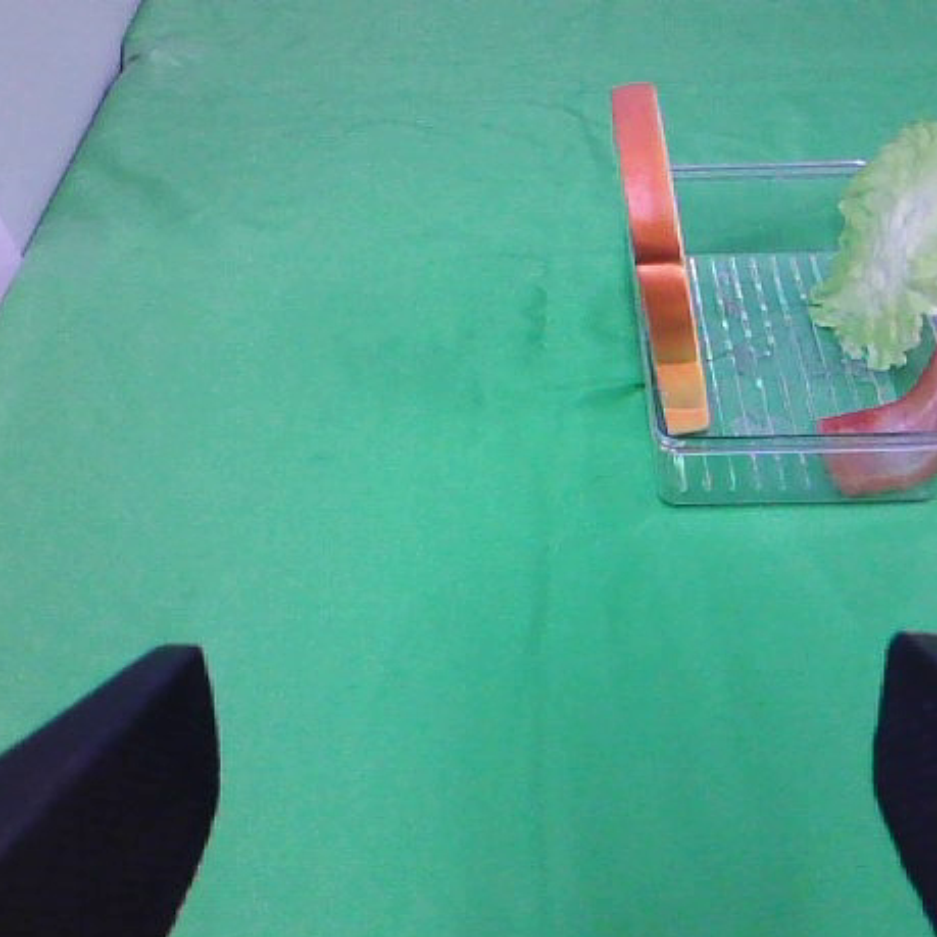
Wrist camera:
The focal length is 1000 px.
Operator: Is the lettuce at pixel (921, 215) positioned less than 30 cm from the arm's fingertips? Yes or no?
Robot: no
